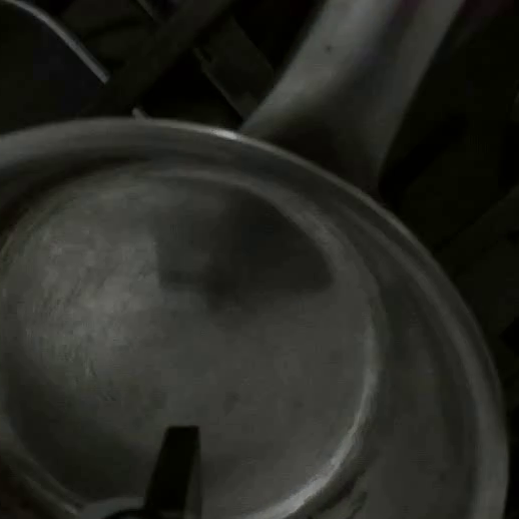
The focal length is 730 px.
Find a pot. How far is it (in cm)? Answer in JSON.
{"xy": [121, 279], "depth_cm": 21.7}
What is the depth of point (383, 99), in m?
0.130
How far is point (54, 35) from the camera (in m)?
0.221
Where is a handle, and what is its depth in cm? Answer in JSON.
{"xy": [331, 111], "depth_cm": 13.1}
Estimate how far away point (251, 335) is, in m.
0.225
